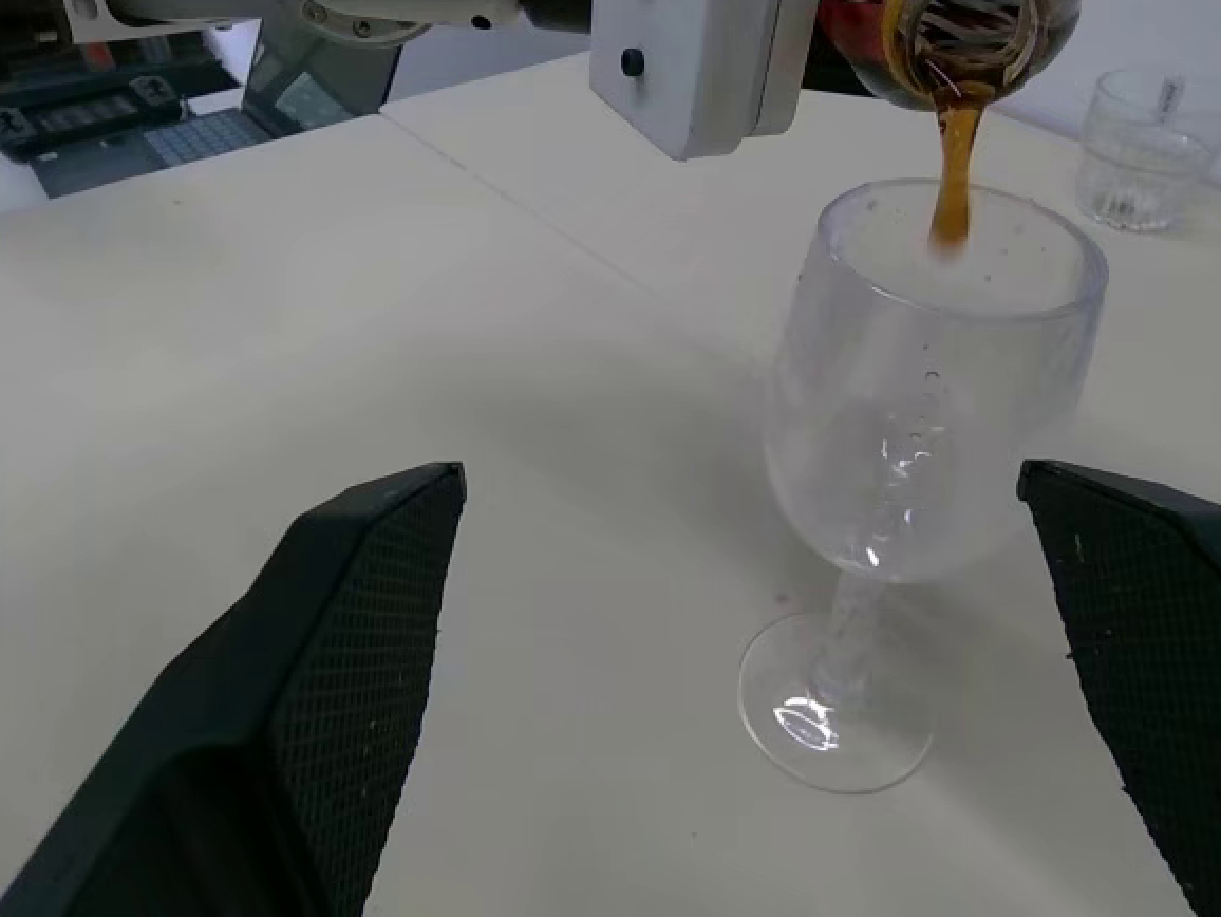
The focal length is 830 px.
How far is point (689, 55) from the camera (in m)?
0.149
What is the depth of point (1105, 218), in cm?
55.9
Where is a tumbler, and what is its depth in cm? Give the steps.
Location: (1150, 146)
Endpoints: (1124, 231), (1177, 73)
Size in the image = √((1177 − 1124)² + (231 − 73)²) = 167 px
True size ≈ 11.2 cm
Distance from the camera = focal length × true size / size in the image = 830 × 11.2 / 167 = 55.7 cm
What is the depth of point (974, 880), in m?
0.246
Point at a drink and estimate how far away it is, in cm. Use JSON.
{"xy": [957, 157], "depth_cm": 17.5}
